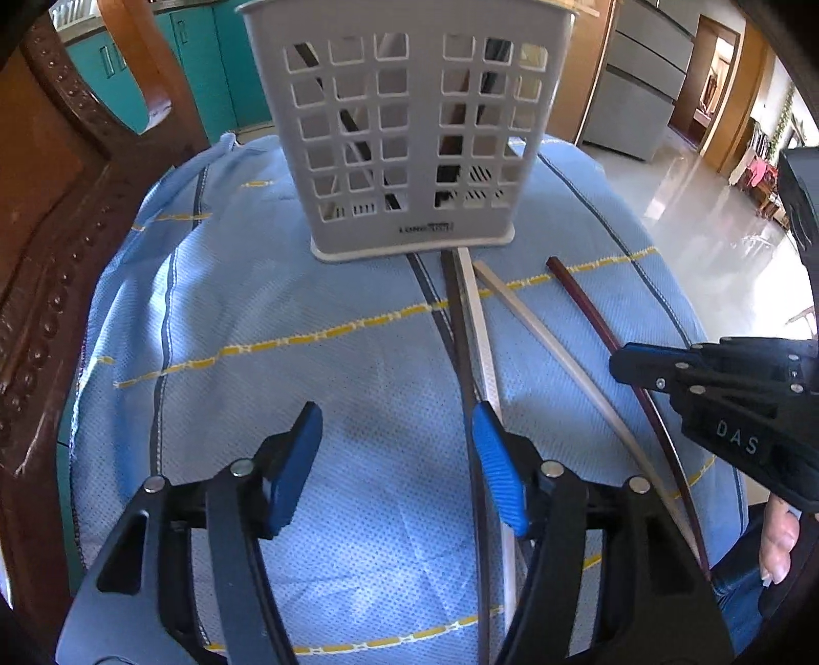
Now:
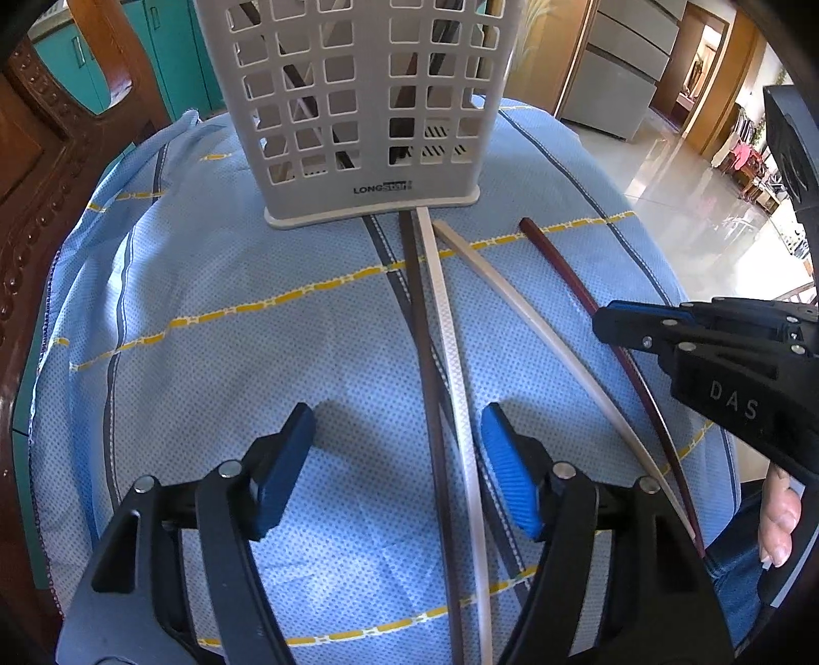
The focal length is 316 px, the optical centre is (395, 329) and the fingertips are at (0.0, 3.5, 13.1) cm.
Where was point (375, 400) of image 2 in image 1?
[422, 430]
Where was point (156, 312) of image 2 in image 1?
[205, 338]
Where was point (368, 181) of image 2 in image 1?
[414, 222]
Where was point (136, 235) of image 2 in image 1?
[179, 258]
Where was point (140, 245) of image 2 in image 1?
[184, 268]
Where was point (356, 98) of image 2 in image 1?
[407, 145]
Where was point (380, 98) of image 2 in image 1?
[429, 145]
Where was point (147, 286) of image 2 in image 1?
[194, 310]
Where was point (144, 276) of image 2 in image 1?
[189, 300]
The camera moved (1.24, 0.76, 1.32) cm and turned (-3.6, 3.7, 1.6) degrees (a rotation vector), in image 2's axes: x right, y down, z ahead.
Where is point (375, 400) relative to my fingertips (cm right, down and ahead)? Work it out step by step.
Match in image 1: (422, 430)
Lens distortion: small
Without the rotation = (422, 430) rotated by (3.6, -3.7, -1.6) degrees = (404, 408)
Shift in x = 404 - 375 = 29 px
Pixels from centre = 404 - 395 = 9 px
Depth = (focal length * move right - pixels from centre * move ahead) / shift = (316 * 1.24 - 9 * 1.32) / 29 = (391.84 - 11.88) / 29 = 379.96 / 29 = 13.1 cm
Right of the camera = (x - centre x) * depth / focal length = (375 - 395) * 13.1 / 316 = -0.8 cm
Down from the camera = (y - centre y) * depth / focal length = (400 - 329) * 13.1 / 316 = 2.9 cm
From the fingertips = (right, down, depth) - fingertips = (-0.8, 2.9, 13.1) - (0.0, 3.5, 13.1) = (-0.8, -0.6, 0.0) cm
Is that point where the fingertips would close? yes
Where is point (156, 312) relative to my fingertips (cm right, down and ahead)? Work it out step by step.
Match in image 1: (205, 338)
Lens distortion: too large to triangulate
Depth: about 13.6 cm
Right of the camera: about -13.1 cm
Down from the camera: about -0.9 cm
From the fingertips = (right, down, depth) - fingertips = (-13.1, -0.9, 13.6) - (0.0, 3.5, 13.1) = (-13.1, -4.4, 0.5) cm
Is that point where the fingertips would close? no
